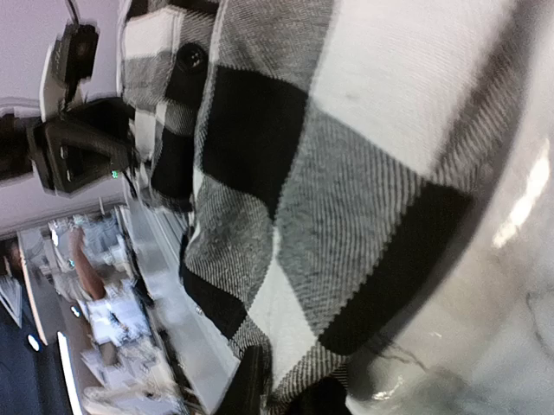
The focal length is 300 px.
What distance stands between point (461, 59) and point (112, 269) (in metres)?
1.53

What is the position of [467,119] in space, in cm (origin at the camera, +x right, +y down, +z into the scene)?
(3.9, -1.7, 4.8)

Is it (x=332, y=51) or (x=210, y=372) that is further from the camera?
(x=210, y=372)

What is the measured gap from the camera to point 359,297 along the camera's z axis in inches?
2.70

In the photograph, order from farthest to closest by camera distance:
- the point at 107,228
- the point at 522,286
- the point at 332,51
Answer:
1. the point at 107,228
2. the point at 332,51
3. the point at 522,286

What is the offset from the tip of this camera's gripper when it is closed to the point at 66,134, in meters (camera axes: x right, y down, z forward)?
(-0.160, -0.107, 0.097)

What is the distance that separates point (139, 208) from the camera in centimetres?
52.6

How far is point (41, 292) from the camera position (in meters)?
0.74

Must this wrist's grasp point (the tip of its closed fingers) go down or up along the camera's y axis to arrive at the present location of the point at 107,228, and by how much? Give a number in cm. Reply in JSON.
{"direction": "down", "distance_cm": 6.5}

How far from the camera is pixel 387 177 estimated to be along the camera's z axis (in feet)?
0.20

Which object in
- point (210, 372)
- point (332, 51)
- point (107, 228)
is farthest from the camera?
point (107, 228)

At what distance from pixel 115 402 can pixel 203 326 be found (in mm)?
851

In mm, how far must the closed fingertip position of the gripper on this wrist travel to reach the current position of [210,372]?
294

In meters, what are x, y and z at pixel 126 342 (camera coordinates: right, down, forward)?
(-1.636, 1.572, 2.903)

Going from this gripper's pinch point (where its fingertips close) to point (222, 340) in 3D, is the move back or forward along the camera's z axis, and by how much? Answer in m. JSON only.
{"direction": "forward", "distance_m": 0.149}

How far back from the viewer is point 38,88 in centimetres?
52.8

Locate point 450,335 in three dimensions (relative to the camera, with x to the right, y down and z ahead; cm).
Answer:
(4.7, 3.4, 6.3)

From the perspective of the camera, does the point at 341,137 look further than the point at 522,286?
Yes

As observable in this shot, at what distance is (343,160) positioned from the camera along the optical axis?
71mm

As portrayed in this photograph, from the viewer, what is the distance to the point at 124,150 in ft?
0.66

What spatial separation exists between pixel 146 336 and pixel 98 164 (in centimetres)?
338.0

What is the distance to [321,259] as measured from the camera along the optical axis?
0.07 meters

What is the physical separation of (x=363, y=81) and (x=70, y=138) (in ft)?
0.73

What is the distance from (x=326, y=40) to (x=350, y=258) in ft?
0.18

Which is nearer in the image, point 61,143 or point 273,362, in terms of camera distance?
point 273,362

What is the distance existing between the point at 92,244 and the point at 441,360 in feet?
4.99

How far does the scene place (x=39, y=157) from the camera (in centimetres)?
20.3
